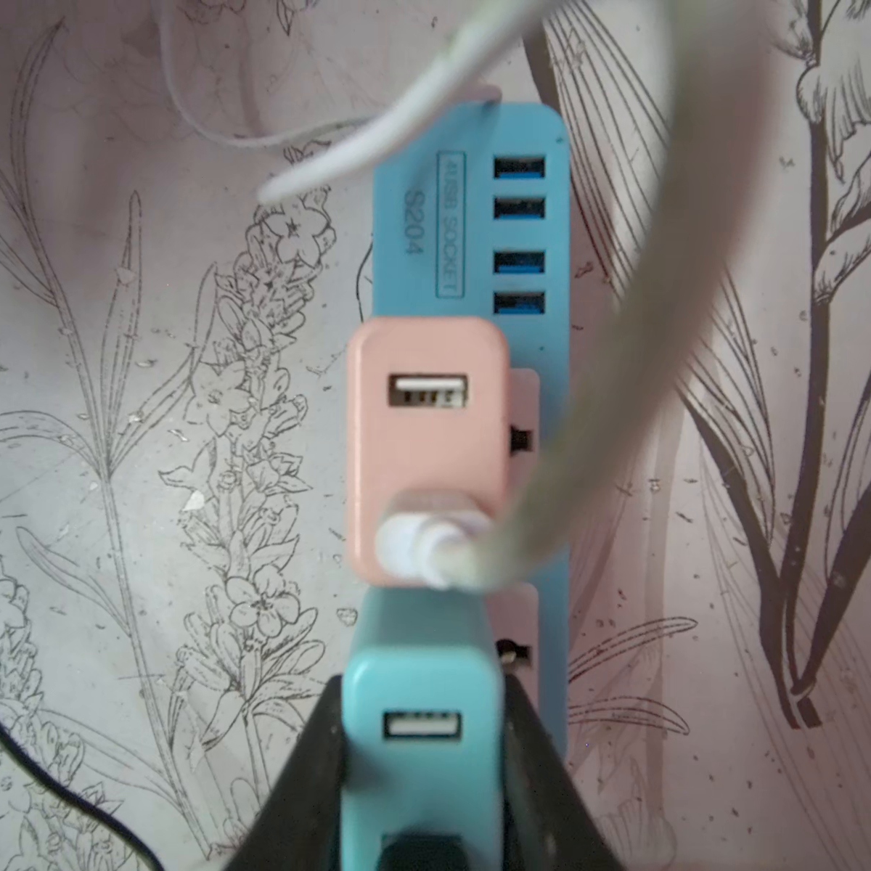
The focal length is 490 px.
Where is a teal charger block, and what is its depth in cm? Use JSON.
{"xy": [421, 784], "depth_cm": 7.3}
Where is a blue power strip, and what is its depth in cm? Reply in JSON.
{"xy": [474, 204], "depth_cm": 11.9}
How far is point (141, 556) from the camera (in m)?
0.153
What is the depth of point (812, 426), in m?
0.150
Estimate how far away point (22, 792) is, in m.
0.154
